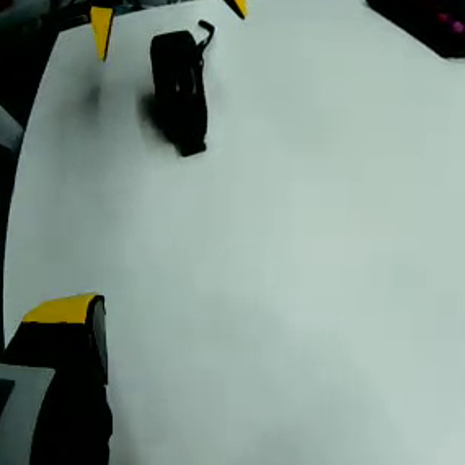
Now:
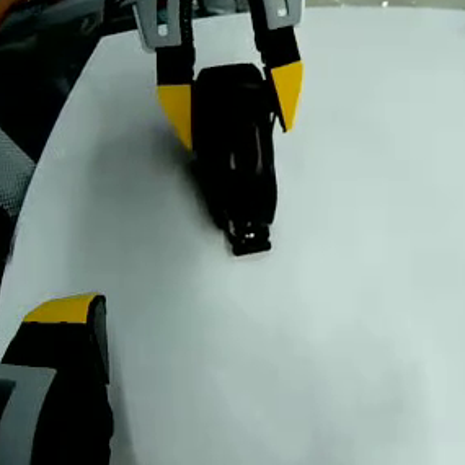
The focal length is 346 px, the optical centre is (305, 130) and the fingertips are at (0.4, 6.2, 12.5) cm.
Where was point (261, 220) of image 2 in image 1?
[201, 130]
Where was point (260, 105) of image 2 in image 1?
[194, 56]
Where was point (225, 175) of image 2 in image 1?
[172, 101]
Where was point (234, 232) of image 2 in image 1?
[180, 148]
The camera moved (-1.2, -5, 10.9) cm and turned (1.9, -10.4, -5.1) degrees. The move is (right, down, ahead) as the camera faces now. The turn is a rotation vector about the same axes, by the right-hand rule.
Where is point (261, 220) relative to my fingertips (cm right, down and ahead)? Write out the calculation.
In image 1: (201, 130)
Lens distortion: small
Without the rotation = (201, 130) rotated by (-1.9, 10.4, 5.1) degrees = (266, 135)
Parallax in y = 135 − 220 = -85 px
Pixels from centre = 135 − 130 = 5 px
Depth = (focal length × move down − pixels from centre × move ahead) ÷ parallax = (346 × (-5) − 5 × 10.9) ÷ (-85) = (-1730 − 54.5) ÷ (-85) = -1784.5 ÷ (-85) = 21.0 cm
Right of the camera ≈ -2.7 cm
Down from the camera ≈ 5.6 cm
Offset = (right, down, depth) − fingertips = (-2.7, 5.6, 21.0) − (0.4, 6.2, 12.5) = (-3.1, -0.6, 8.5) cm
Between the fingers? no
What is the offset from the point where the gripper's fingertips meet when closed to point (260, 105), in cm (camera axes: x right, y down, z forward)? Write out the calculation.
In image 1: (194, 56)
Lens distortion: too large to triangulate
Depth by eye ≈ 18.6 cm
Right of the camera = (x − centre x) × depth ÷ focal length = (260 − 305) × 18.6 ÷ 346 = -2.4 cm
Down from the camera = (y − centre y) × depth ÷ focal length = (105 − 130) × 18.6 ÷ 346 = -1.3 cm
Offset = (right, down, depth) − fingertips = (-2.4, -1.3, 18.6) − (0.4, 6.2, 12.5) = (-2.8, -7.5, 6.1) cm
Between the fingers? no
